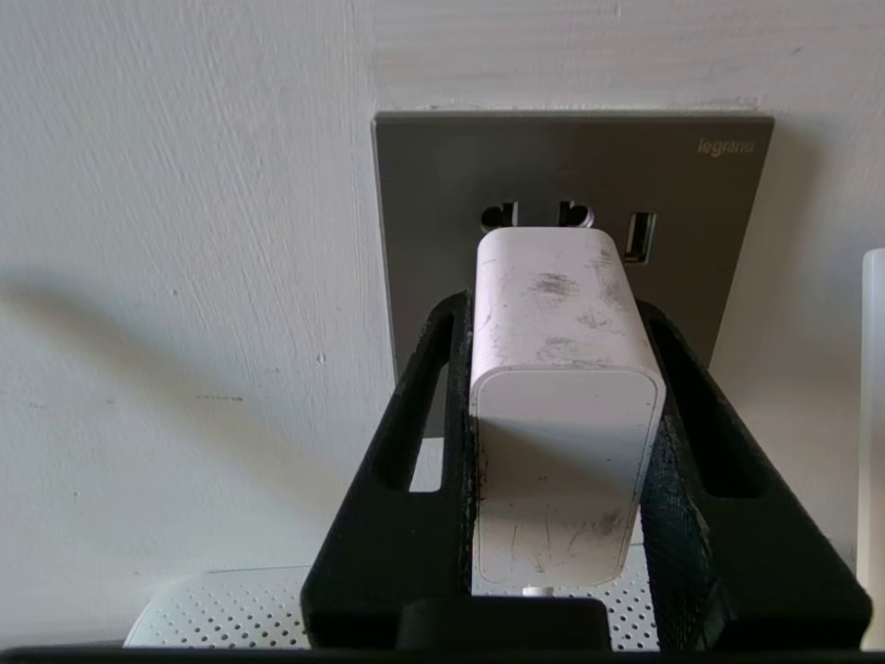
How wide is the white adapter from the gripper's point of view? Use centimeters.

2.9 centimetres

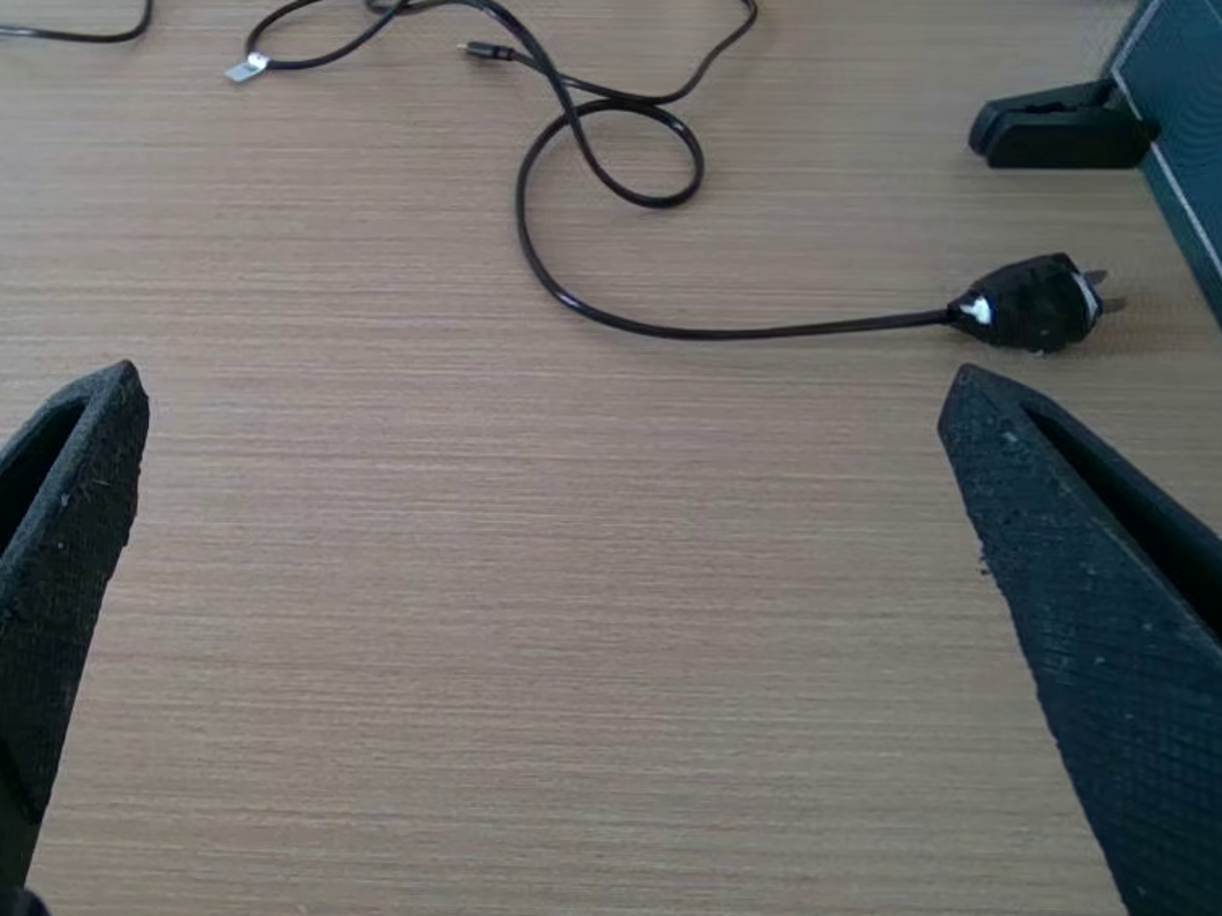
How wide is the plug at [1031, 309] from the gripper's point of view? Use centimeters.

3.0 centimetres

